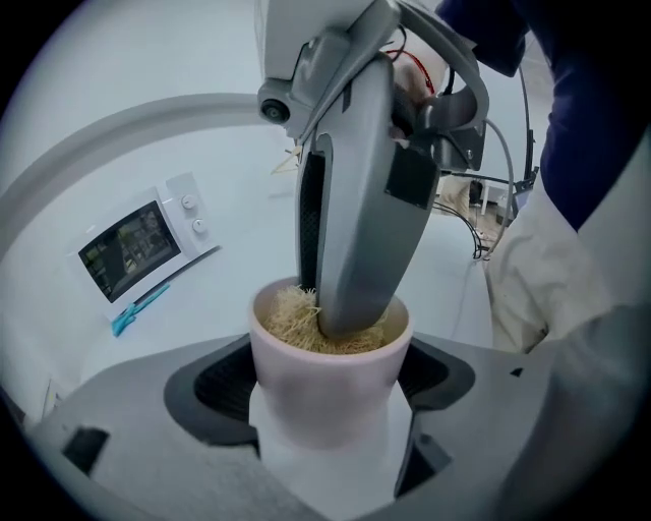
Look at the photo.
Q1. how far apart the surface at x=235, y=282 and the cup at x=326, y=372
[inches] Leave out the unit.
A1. 11.9

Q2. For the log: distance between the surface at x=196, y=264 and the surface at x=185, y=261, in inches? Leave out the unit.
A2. 1.4

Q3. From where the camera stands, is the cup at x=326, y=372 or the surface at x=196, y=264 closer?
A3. cup at x=326, y=372

